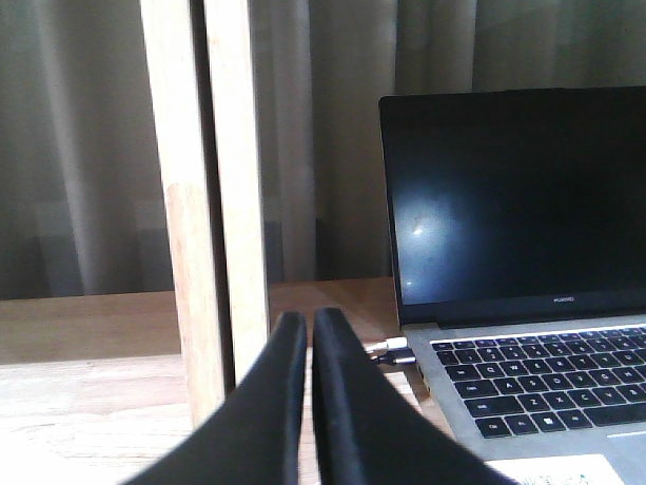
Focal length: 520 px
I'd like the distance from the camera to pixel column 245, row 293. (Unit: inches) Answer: It's 10.0 in away.
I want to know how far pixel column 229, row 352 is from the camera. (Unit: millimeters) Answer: Roughly 272 mm.
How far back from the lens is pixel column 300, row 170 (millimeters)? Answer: Close to 615 mm.
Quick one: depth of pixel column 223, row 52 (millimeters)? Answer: That's 212 mm.
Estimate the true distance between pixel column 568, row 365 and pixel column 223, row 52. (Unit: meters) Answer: It's about 0.351 m.
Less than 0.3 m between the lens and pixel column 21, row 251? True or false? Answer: False.
